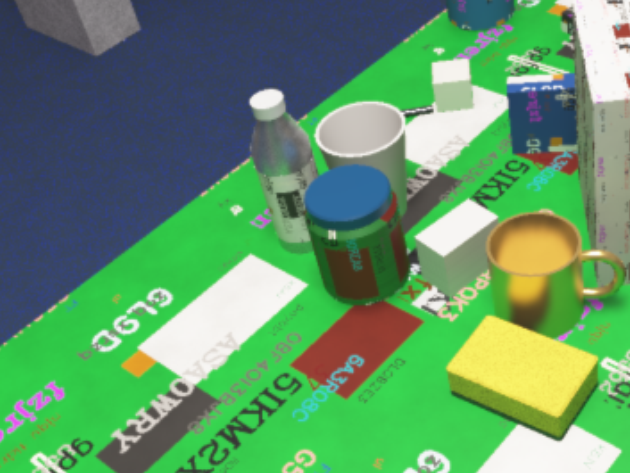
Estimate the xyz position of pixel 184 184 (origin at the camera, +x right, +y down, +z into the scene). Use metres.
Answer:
(-0.283, -0.114, 2.262)

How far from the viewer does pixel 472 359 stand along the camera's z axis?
808mm

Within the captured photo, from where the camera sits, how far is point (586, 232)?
939mm

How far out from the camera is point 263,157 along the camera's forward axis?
3.052 ft

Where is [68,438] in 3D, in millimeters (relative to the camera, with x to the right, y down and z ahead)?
(-209, 174, 888)

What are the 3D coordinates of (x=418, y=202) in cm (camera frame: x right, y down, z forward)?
(10.7, -3.5, 102.4)

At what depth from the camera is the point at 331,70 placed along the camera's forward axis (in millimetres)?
2494

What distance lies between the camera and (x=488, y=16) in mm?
1224

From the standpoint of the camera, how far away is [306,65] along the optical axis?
2.536 metres

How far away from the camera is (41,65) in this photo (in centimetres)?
279.5

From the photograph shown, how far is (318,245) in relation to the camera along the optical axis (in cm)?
89.4

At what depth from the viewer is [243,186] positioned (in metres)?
1.104
